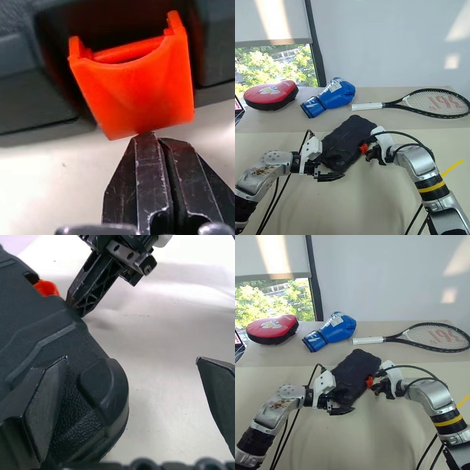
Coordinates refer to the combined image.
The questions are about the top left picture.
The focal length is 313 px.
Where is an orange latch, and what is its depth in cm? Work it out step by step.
Location: (132, 85)
Endpoints: (80, 92), (190, 64)
Apparent span = sqrt((190 - 80)^2 + (92 - 64)^2) = 114 px
True span ≈ 2.6 cm
Depth = focal length * true span / apparent span = 313 * 2.6 / 114 = 7.1 cm
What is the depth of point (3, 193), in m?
0.12
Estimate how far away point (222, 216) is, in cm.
6.3
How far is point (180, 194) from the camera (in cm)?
6.8
